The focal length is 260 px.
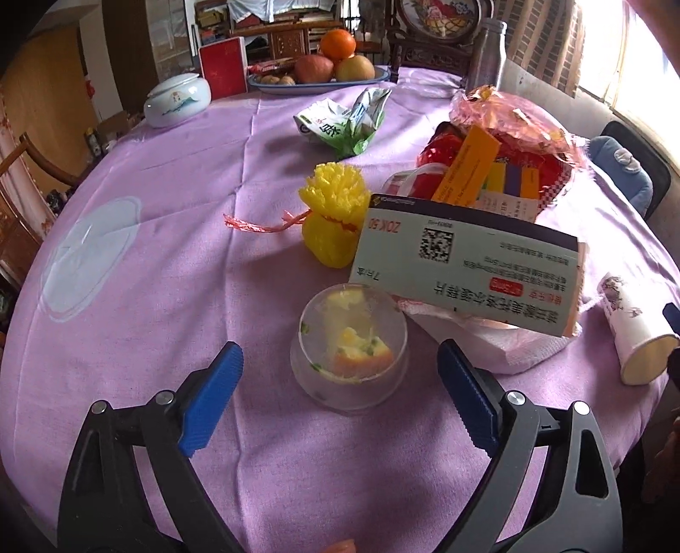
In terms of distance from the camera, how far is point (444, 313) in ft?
0.41

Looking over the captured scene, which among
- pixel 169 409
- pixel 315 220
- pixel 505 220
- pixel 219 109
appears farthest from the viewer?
pixel 219 109

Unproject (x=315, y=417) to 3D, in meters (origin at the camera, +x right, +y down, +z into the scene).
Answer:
(-0.011, 0.064, 0.105)

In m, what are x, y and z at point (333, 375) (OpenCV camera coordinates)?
(-0.002, 0.037, 0.091)

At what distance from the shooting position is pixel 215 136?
0.30 m

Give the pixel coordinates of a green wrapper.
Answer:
(344, 119)

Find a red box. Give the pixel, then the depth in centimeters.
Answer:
[223, 66], 39.9 centimeters

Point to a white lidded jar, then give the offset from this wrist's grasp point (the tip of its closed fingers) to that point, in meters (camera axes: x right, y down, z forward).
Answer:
(177,100), offset (-0.290, -0.345, 0.191)

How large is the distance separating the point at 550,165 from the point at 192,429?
220 mm

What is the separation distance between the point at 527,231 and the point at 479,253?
24 millimetres

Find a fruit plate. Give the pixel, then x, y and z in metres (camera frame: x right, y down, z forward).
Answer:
(318,81), at (-0.042, -0.384, 0.416)

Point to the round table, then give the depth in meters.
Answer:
(148, 277), 0.154 meters

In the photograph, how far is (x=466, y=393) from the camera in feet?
0.26

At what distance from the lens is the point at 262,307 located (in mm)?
141

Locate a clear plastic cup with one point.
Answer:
(349, 347)

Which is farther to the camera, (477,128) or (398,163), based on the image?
(398,163)

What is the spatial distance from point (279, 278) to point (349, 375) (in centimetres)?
8.0

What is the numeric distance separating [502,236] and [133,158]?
1.606 feet

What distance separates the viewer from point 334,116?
0.850ft

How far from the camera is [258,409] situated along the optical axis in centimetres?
10.7

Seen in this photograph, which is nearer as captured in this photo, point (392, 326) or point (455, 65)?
point (392, 326)

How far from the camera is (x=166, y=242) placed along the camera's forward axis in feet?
0.57

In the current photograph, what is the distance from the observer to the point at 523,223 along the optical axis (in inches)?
3.51
